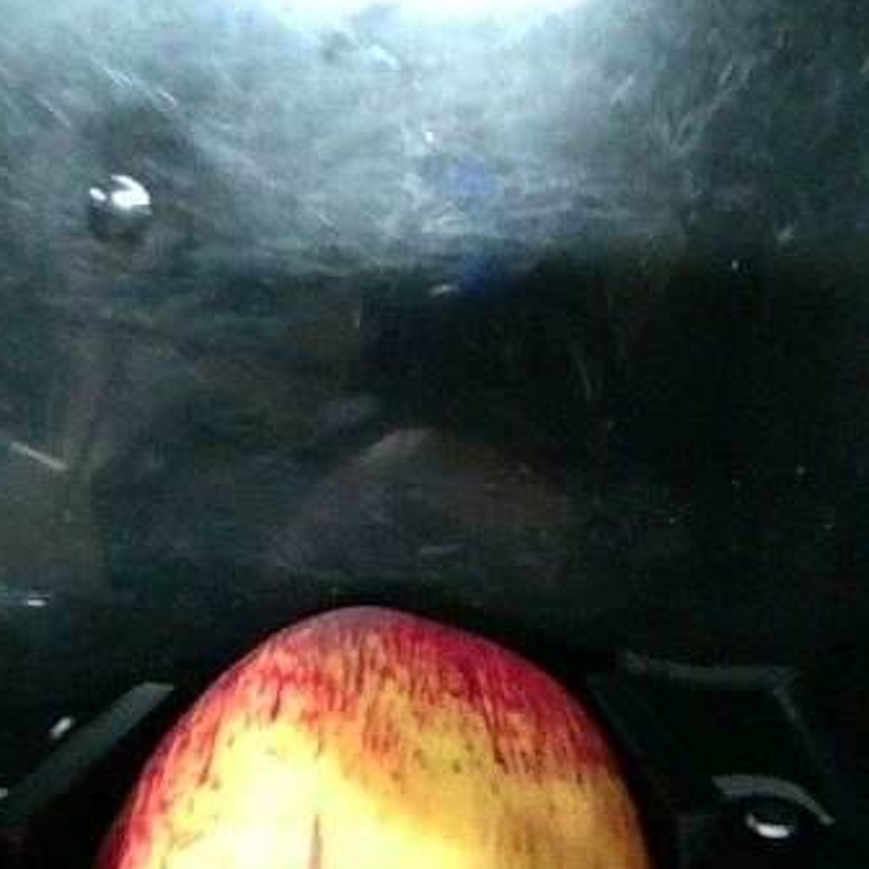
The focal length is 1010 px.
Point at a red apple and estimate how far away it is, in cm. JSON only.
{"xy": [368, 808], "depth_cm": 10.6}
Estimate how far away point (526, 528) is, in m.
0.150
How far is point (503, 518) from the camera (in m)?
0.150
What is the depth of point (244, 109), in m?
0.139
